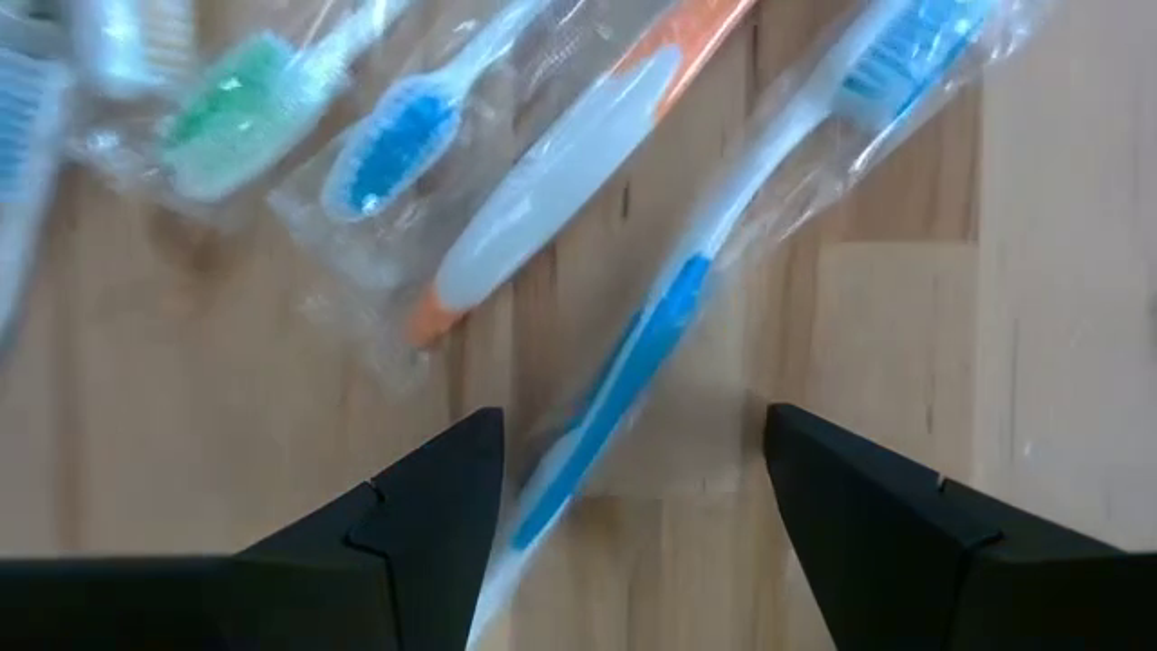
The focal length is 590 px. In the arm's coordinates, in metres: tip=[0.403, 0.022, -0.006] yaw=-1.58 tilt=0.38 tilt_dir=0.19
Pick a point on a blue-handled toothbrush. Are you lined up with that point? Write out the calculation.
Blue-handled toothbrush: at (622, 391)
Going straight down, the gripper lands at: (646, 424)
Gap right in the picture ≈ -0.004 m
Gap up in the picture ≈ 0.006 m
Picture right, in the arm's axes = (cos(yaw), sin(yaw)) = (cos(-1.58), sin(-1.58)) = (-0.009, -1.000)
Picture up, in the arm's axes = (-sin(yaw), cos(yaw)) = (1.000, -0.009)
Move = gap right × picture right + gap up × picture up = -0.004 × (-0.009, -1.000) + 0.006 × (1.000, -0.009) = (0.006, 0.004) m
Goal = tip + move = (0.403, 0.022) + (0.006, 0.004) = (0.409, 0.026) m
Distance to move = √(0.006² + 0.004²) = 0.007 m
Lined up (within 0.02 m)? 0.007 < 0.02, so yes
